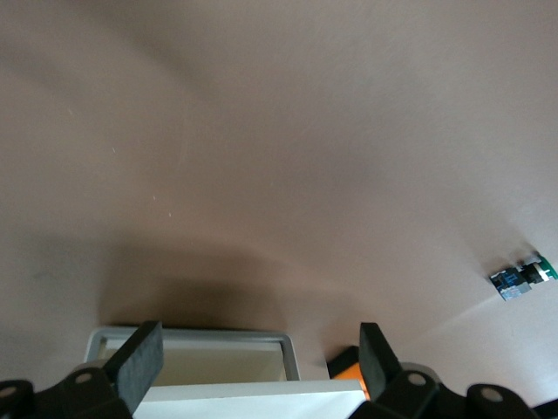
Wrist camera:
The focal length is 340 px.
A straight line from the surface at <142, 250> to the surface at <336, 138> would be 241 millimeters long.
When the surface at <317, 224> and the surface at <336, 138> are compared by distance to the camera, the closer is the surface at <336, 138>.
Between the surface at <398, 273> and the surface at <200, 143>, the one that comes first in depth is the surface at <200, 143>.
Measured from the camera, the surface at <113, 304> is 430 millimeters away.
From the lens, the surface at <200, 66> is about 255 millimeters away.
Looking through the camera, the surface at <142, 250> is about 375 millimeters away.
